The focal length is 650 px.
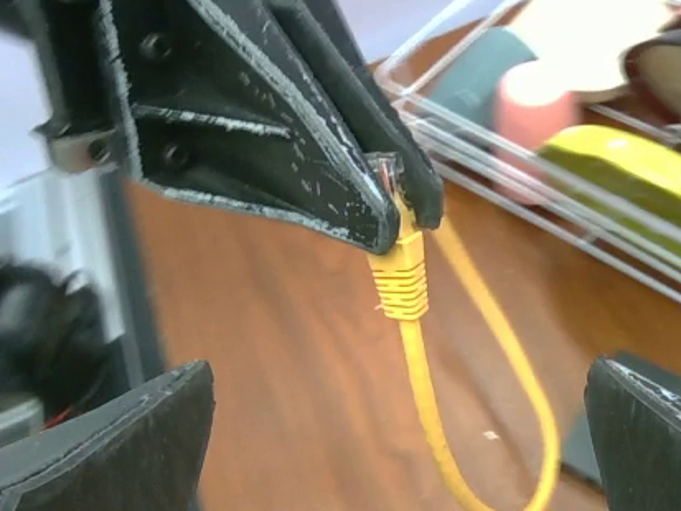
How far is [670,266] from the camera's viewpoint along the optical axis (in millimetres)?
488

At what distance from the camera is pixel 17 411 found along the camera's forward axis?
54.9cm

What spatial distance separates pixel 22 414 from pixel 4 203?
0.991 ft

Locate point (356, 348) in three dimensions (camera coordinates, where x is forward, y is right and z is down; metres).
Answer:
(0.553, 0.015, 0.080)

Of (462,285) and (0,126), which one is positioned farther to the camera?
(0,126)

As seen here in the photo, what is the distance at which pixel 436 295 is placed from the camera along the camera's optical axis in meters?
0.56

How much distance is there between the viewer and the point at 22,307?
0.48m

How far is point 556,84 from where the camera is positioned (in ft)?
1.63

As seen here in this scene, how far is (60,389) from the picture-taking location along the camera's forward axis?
54.5 centimetres

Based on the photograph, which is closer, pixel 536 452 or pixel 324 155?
pixel 324 155

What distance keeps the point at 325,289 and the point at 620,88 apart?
0.32m

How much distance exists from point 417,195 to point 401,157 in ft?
0.03

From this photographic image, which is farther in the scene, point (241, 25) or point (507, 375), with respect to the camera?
point (507, 375)

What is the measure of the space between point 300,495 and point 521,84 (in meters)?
0.36

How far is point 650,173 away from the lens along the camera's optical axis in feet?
1.19

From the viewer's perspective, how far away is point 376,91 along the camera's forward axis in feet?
0.54

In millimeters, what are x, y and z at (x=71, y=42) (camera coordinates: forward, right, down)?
(183, -71, -57)

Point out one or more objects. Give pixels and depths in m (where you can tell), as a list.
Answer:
- yellow plug (401, 279): 0.165 m
- yellow cable (546, 440)
